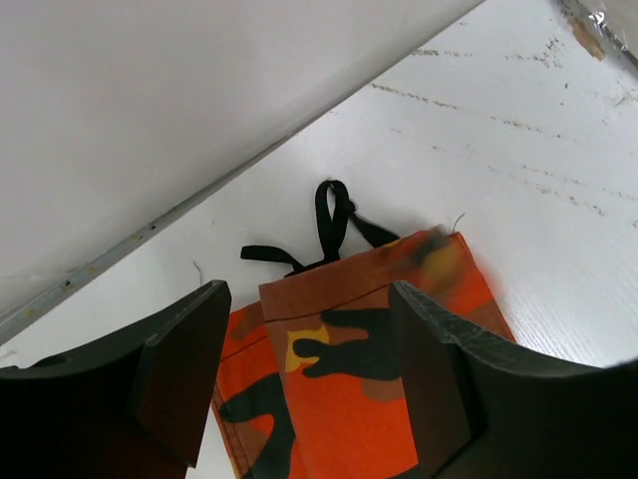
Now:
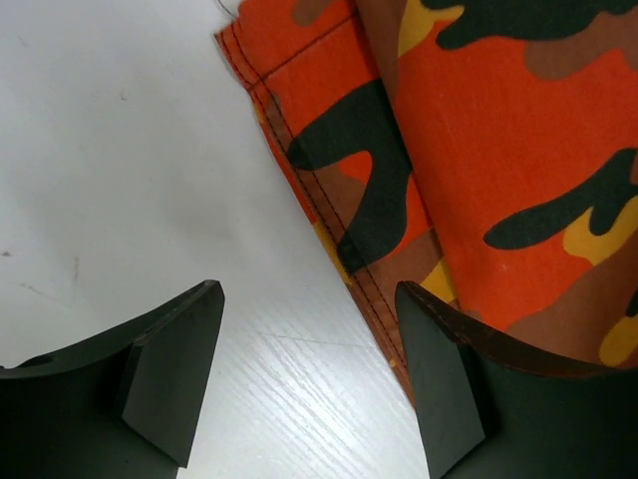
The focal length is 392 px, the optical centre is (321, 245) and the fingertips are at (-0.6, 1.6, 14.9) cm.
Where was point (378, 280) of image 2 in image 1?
out of view
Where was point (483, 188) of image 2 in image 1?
[333, 462]
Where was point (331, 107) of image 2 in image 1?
[250, 386]
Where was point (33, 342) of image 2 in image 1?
out of view
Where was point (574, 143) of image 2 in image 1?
[396, 443]
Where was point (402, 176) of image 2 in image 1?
[290, 438]
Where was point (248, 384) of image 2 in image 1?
out of view
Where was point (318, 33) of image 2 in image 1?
[245, 345]
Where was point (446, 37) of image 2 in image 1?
[308, 371]
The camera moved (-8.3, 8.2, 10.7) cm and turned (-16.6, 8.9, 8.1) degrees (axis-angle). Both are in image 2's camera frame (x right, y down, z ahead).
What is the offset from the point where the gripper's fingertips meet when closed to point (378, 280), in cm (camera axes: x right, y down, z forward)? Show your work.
In image 1: out of view, so can't triangulate
Depth: about 17.0 cm
Right of the camera = (x - centre x) * depth / focal length = (378 - 321) * 17.0 / 392 = 2.5 cm
Down from the camera = (y - centre y) * depth / focal length = (280 - 245) * 17.0 / 392 = 1.5 cm
From the fingertips = (right, down, depth) - fingertips = (2.5, 1.5, 17.0) - (-0.6, 1.6, 14.9) = (3.1, -0.1, 2.1) cm
Between the fingers? maybe
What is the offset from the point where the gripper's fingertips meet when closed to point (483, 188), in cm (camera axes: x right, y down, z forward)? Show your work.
In image 1: (333, 462)
Lens distortion: small
With the camera's turn undone = (333, 462) rotated by (16.6, -8.9, -8.1) degrees = (294, 332)
Disparity in x = 294 - 483 = -189 px
Pixels from centre = 294 - 321 = -27 px
Depth = (focal length * move right - pixels from centre * move ahead) / disparity = (392 * (-8.3) - (-27) * 10.7) / (-189) = (-3253.6 - (-288.9)) / (-189) = -2964.7 / (-189) = 15.7 cm
Right of the camera = (x - centre x) * depth / focal length = (483 - 321) * 15.7 / 392 = 6.5 cm
Down from the camera = (y - centre y) * depth / focal length = (188 - 245) * 15.7 / 392 = -2.3 cm
From the fingertips = (right, down, depth) - fingertips = (6.5, -2.3, 15.7) - (-0.6, 1.6, 14.9) = (7.1, -3.9, 0.8) cm
Between the fingers? no
